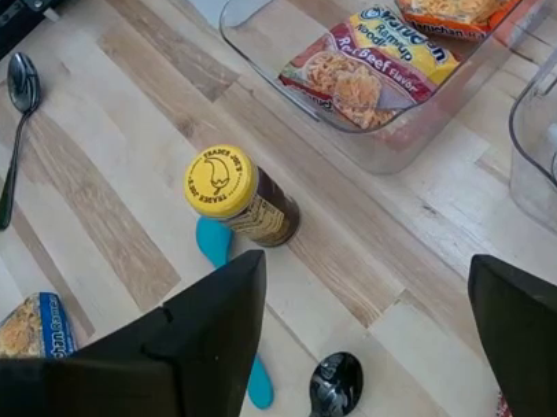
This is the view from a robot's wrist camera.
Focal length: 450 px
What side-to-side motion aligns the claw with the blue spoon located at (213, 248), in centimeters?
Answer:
10.9 centimeters left.
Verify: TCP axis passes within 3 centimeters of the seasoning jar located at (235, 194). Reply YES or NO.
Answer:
NO.
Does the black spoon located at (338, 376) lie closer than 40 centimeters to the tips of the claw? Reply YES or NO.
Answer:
YES.
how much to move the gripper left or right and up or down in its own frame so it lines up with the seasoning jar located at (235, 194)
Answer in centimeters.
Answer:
7.0 centimeters left, 4.3 centimeters down.
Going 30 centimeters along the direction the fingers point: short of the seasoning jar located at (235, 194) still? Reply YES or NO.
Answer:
NO.
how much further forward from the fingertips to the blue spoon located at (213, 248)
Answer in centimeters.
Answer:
24.5 centimeters.
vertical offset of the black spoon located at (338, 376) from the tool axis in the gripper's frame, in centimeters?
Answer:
17.2 centimeters down.
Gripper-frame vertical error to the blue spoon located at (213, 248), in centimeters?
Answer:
12.0 centimeters down.
